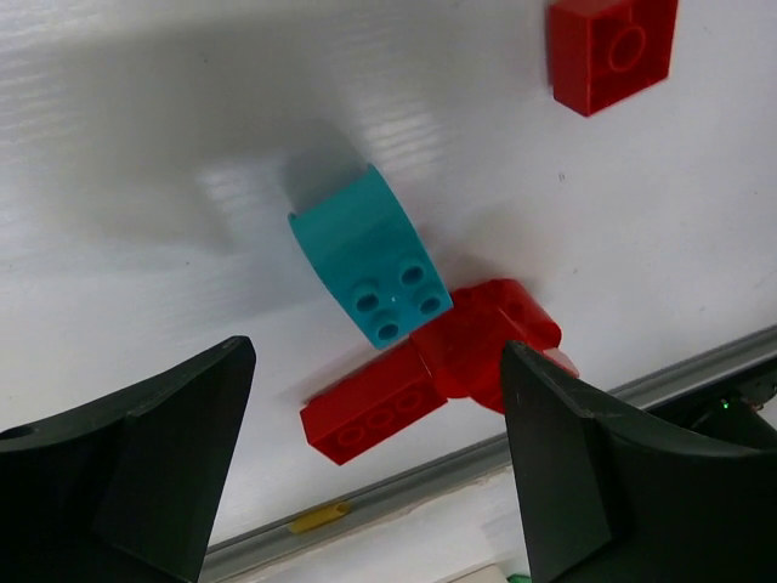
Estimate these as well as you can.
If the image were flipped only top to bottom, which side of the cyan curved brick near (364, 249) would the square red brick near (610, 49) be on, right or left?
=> Right
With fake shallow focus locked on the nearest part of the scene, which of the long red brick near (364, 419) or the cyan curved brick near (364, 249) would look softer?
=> The long red brick
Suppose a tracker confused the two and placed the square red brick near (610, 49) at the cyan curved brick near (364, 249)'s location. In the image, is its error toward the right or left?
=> Left
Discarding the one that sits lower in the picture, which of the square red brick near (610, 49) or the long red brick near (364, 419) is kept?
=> The square red brick
